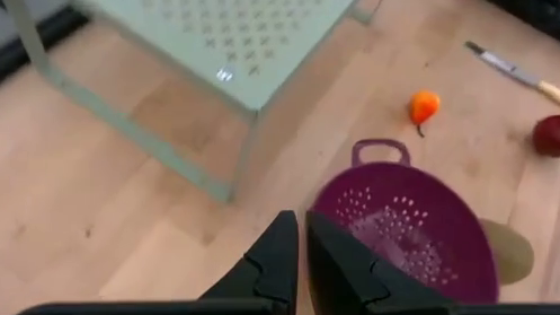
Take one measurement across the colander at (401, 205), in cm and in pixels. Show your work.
Physical size ~ 13.4 cm
Opposite edges: (348, 169), (495, 270)
Size in pixels = sqrt((495 - 348)**2 + (270 - 169)**2) = 178 px
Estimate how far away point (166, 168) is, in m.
0.338
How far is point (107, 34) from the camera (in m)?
0.392
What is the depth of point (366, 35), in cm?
46.3
